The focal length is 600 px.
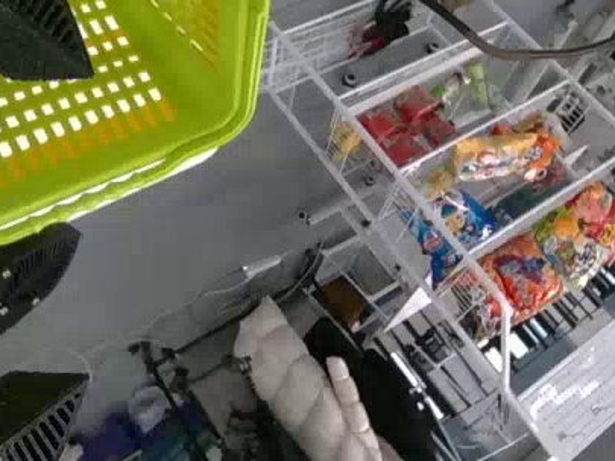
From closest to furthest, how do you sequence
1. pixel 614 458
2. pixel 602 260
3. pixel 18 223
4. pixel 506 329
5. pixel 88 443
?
1. pixel 18 223
2. pixel 506 329
3. pixel 602 260
4. pixel 88 443
5. pixel 614 458

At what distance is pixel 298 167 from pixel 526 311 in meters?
1.407

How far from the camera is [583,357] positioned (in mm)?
1639

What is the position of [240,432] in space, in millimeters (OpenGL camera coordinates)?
(-342, -1037, -3052)

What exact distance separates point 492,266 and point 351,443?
183.1cm

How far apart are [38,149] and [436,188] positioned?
1417 millimetres

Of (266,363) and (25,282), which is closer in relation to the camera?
(25,282)

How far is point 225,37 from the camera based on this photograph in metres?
0.380

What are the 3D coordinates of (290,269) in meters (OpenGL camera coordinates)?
(-0.104, -0.239, -3.709)

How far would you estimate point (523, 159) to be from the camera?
176.7cm

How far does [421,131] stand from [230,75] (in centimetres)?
147.7

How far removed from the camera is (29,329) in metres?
2.492

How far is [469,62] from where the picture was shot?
193.0 cm

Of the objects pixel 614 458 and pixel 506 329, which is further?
pixel 614 458

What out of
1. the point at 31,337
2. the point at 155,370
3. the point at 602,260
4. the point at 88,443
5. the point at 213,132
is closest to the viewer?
the point at 213,132

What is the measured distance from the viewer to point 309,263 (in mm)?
3792

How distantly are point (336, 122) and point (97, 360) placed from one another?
2077 millimetres

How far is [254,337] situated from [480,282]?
6.422ft

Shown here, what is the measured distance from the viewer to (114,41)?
43.9 centimetres

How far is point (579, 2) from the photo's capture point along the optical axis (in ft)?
10.096

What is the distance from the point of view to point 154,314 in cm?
308.4

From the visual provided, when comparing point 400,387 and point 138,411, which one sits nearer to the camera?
point 400,387

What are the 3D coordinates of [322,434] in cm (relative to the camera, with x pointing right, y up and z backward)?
(8.0, -109.2, -319.6)
